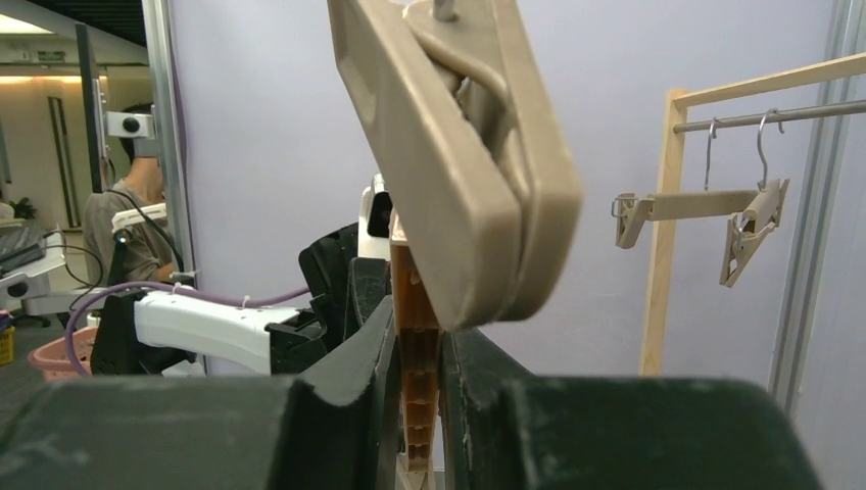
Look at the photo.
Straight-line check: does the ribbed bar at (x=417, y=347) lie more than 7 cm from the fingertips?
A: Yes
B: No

B

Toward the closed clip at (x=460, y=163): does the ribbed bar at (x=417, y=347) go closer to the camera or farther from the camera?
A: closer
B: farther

A

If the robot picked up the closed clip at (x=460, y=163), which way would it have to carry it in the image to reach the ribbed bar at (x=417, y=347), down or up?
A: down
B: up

A

